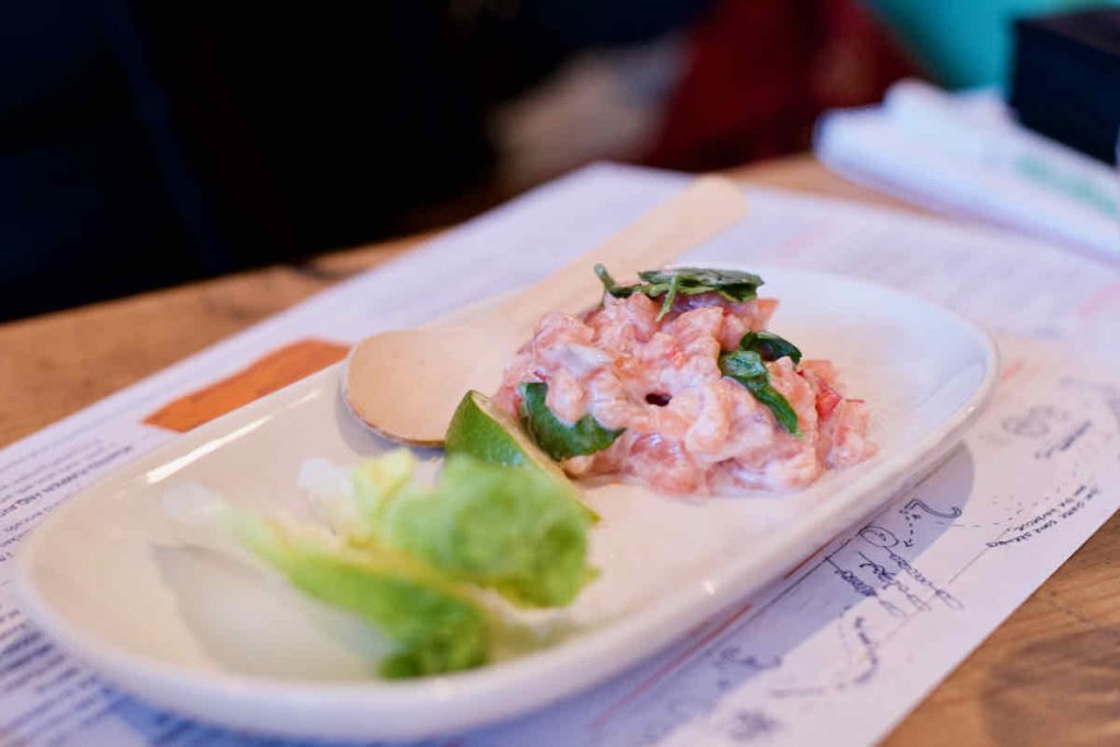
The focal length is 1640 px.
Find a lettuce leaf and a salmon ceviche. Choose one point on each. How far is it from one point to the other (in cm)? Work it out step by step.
Lettuce leaf: at (490, 527), depth ≈ 30.1 cm
Salmon ceviche: at (683, 390), depth ≈ 36.8 cm
Offset in the image plane ≈ 4.7 cm
Depth offset = 36.8 - 30.1 = 6.7 cm
Total distance = √(offset in the image plane² + depth offset²) = √(4.7² + 6.7²) = 8.2 cm
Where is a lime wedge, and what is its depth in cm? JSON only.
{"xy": [498, 439], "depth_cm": 35.8}
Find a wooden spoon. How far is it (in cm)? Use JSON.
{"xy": [494, 331], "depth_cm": 41.2}
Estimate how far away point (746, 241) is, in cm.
55.3
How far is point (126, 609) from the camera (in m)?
0.33
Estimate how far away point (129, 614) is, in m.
0.32
